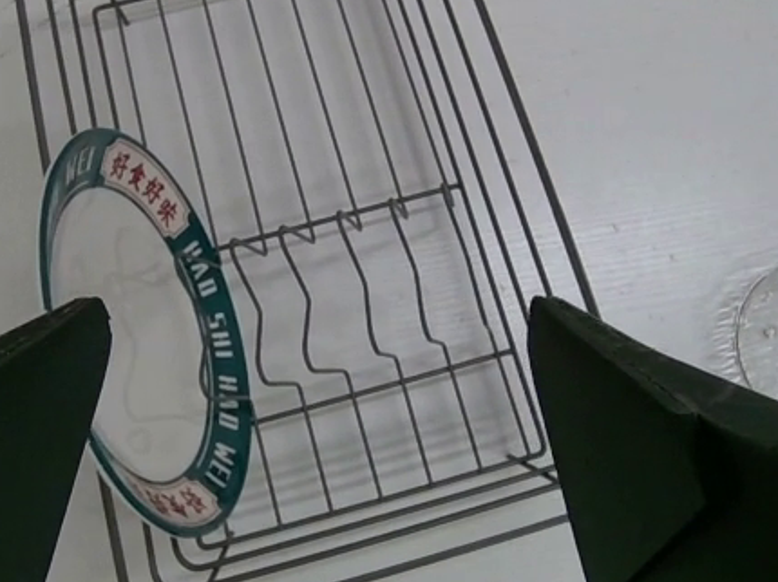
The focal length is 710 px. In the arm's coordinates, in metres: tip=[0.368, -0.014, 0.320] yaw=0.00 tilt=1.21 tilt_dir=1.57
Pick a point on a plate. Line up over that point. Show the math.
Plate: at (172, 402)
Spot straight below the gripper: (333, 414)
Error right in the image ≈ -0.087 m
Error up in the image ≈ 0.004 m
Image right, in the arm's axes = (cos(yaw), sin(yaw)) = (cos(0.00), sin(0.00)) = (1.000, 0.000)
Image up, in the arm's axes = (-sin(yaw), cos(yaw)) = (0.000, 1.000)
Move = error right · image right + error up · image up = -0.087 · (1.000, 0.000) + 0.004 · (0.000, 1.000) = (-0.087, 0.004) m
New position = tip + move = (0.368, -0.014) + (-0.087, 0.004) = (0.281, -0.010) m
Length of the move = √((-0.087)² + 0.004²) = 0.087 m
Lined up before the move (within 0.02 m)? 0.087 ≥ 0.02, so no
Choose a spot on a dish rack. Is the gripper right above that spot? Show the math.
Dish rack: at (268, 13)
Spot straight below the gripper: (333, 414)
Error right in the image ≈ -0.046 m
Error up in the image ≈ 0.278 m
Image right, in the arm's axes = (cos(yaw), sin(yaw)) = (cos(0.00), sin(0.00)) = (1.000, 0.000)
Image up, in the arm's axes = (-sin(yaw), cos(yaw)) = (0.000, 1.000)
Move = error right · image right + error up · image up = -0.046 · (1.000, 0.000) + 0.278 · (0.000, 1.000) = (-0.046, 0.278) m
New position = tip + move = (0.368, -0.014) + (-0.046, 0.278) = (0.322, 0.264) m
Length of the move = √((-0.046)² + 0.278²) = 0.282 m
Lined up (within 0.02 m)? 0.282 ≥ 0.02, so no
